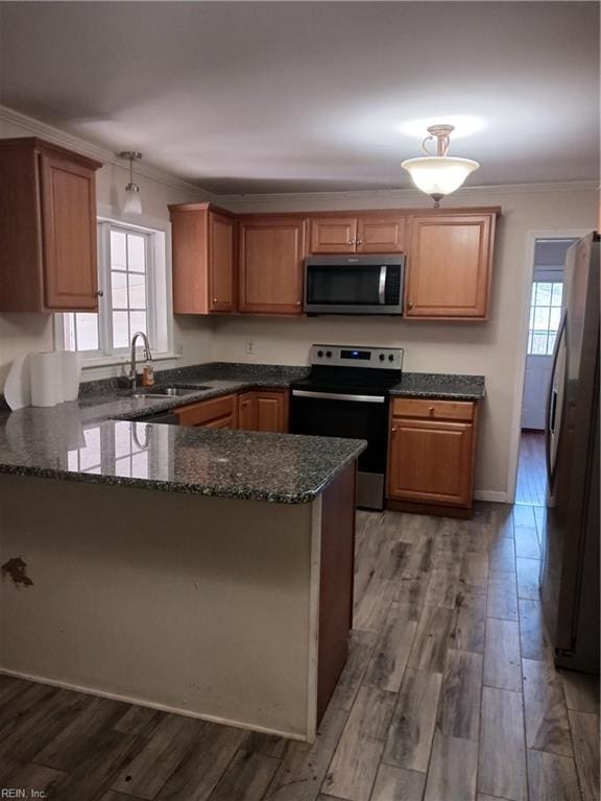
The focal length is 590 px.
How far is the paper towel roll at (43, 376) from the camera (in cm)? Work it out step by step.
Edges: (44, 352), (47, 407)
True size ≈ 28.2 cm
Size in pixels = √((47 - 44)² + (407 - 352)²) = 55 px
Distance = focal length · true size / size in pixels = 590 · 28.2 / 55 = 302.5 cm
